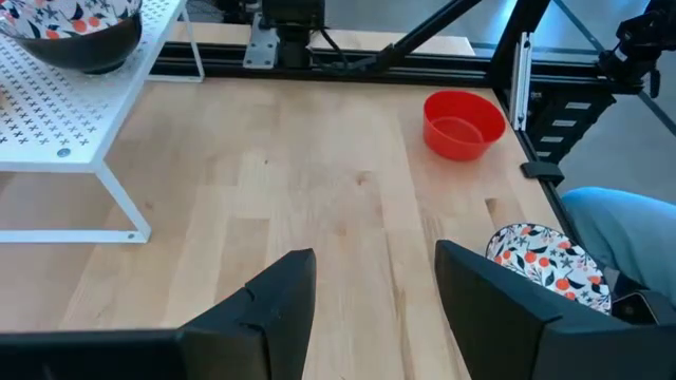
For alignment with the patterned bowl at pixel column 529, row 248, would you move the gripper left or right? right
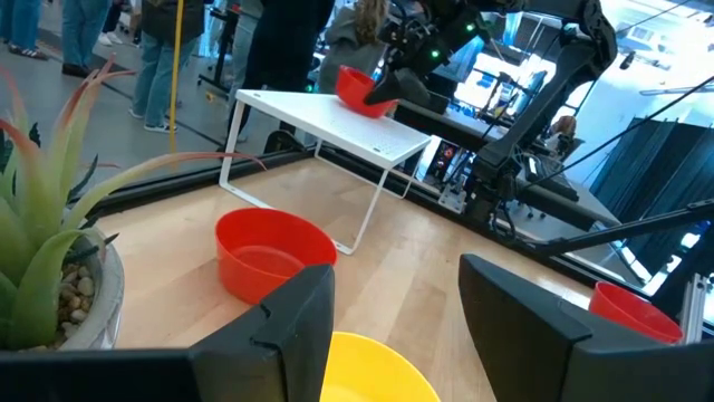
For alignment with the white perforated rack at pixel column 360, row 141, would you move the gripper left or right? left
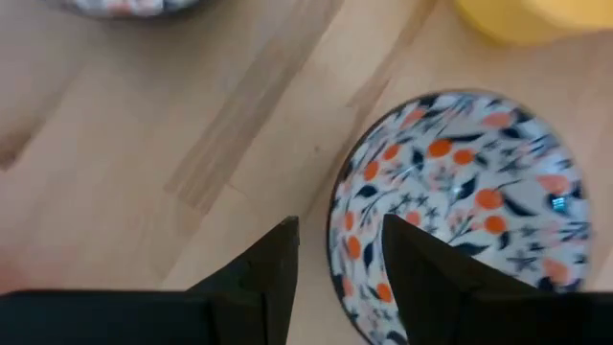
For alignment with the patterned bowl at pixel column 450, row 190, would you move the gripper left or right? right
